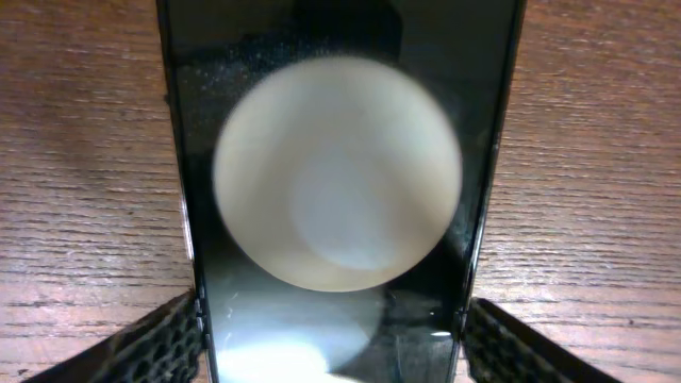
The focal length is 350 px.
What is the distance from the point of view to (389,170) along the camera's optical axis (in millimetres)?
81

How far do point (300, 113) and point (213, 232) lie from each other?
3.7 centimetres

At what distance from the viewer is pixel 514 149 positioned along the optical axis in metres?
0.09

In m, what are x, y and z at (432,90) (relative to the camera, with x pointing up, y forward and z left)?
(0.022, 0.076, -0.020)

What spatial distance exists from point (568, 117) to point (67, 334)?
14.8 centimetres

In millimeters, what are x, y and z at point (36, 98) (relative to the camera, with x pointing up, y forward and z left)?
(21, 77, 69)

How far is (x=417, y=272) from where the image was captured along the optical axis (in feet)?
0.30

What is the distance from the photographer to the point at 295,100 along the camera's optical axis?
0.07 meters

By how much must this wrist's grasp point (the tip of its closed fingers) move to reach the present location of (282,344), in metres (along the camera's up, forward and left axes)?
(-0.009, 0.002, 0.016)

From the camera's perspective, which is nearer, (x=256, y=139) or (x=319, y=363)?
(x=256, y=139)

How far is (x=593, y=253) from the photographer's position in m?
0.10

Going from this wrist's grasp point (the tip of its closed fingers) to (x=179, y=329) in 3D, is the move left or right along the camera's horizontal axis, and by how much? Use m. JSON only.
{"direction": "left", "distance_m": 0.036}

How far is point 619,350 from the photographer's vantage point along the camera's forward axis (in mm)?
111

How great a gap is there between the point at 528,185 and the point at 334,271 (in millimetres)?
55

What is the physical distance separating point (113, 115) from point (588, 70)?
11.2 centimetres

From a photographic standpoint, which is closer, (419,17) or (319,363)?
(419,17)

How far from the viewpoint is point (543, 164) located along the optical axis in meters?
0.09

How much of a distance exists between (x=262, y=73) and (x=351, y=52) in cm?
1.9

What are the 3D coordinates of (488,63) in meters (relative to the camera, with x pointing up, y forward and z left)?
(0.029, 0.076, -0.033)

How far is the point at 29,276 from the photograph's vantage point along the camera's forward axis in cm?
9.2

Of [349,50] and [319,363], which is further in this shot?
[319,363]

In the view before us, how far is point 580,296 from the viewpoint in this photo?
0.10 meters

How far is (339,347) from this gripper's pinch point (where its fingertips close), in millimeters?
11

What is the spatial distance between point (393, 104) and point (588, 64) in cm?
4.9
